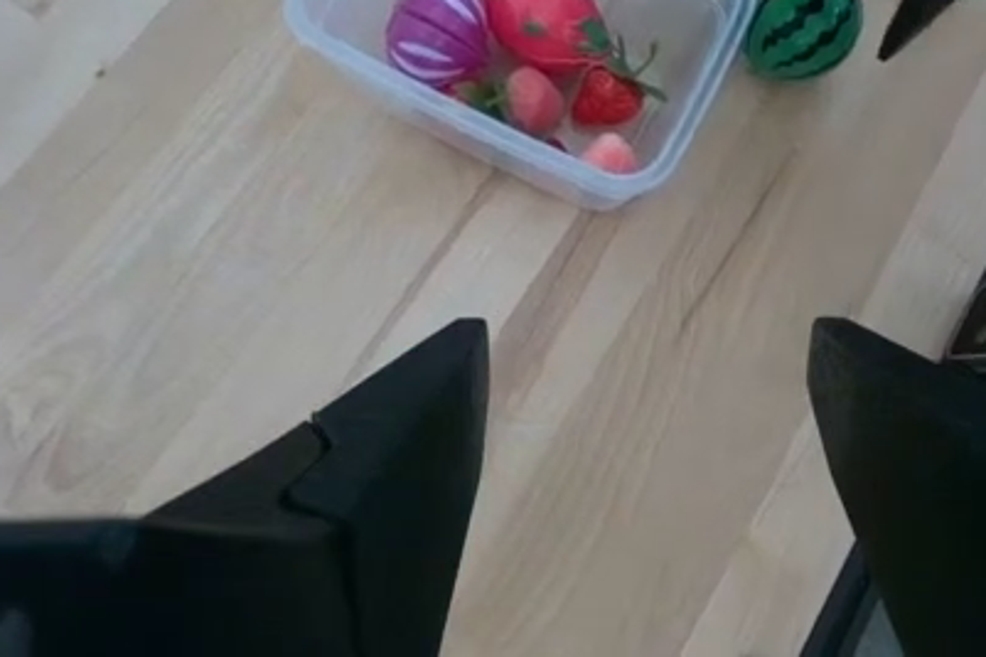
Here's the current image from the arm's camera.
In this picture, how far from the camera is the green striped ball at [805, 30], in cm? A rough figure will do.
From where the picture was taken, the green striped ball at [805, 30] is about 36 centimeters away.

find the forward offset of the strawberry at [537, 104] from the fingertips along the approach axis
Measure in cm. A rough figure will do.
In the pointing direction, the distance still to close between the jaws and the strawberry at [537, 104] is 27 centimeters.

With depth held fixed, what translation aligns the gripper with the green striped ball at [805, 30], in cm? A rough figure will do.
To point right at the green striped ball at [805, 30], I need to shift 9 centimeters to the right and 1 centimeter up.

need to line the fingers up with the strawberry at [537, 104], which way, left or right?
In this image, the strawberry at [537, 104] sits on the gripper's left.

